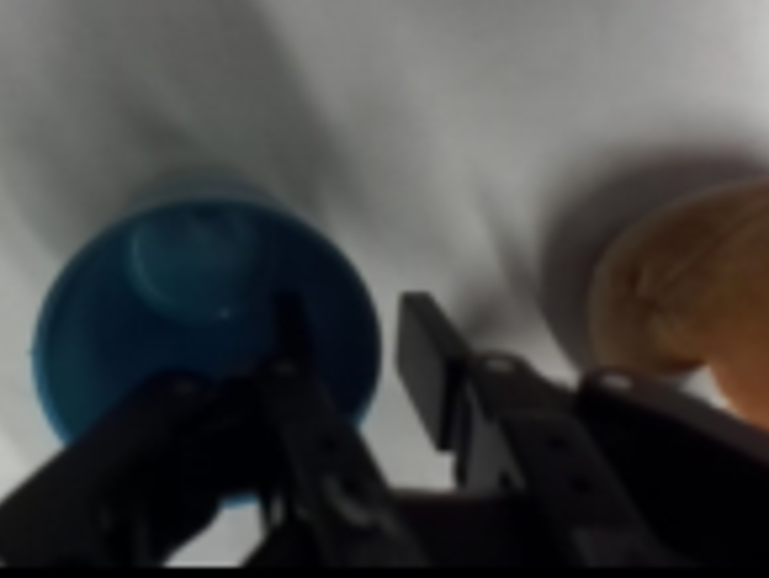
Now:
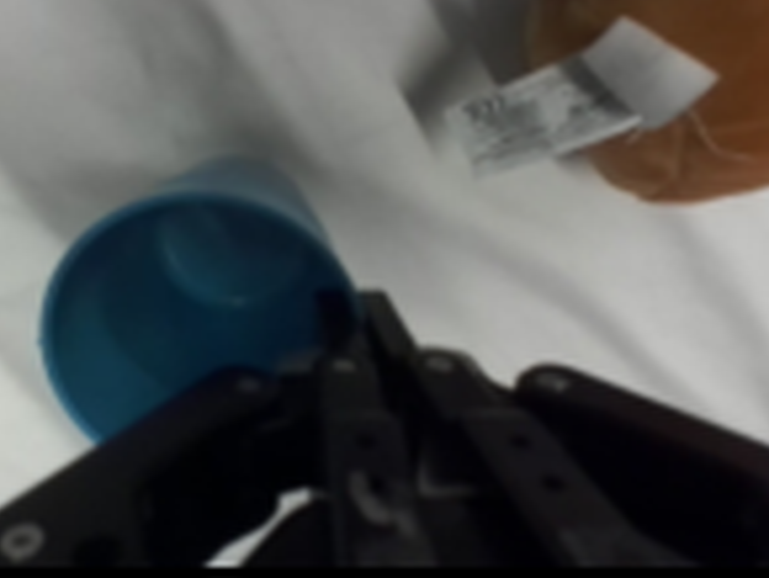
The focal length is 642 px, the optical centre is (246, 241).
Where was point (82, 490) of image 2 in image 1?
on the gripper
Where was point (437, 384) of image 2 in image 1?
on the gripper
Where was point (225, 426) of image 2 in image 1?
on the gripper
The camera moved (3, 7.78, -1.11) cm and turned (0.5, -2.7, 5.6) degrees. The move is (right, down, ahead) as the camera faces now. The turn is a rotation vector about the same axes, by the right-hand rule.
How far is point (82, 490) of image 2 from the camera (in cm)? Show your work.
In image 1: it moves with the camera, so can't triangulate
Depth ≈ 8.9 cm
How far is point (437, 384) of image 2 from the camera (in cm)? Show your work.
In image 1: it moves with the camera, so can't triangulate
Depth ≈ 11.2 cm
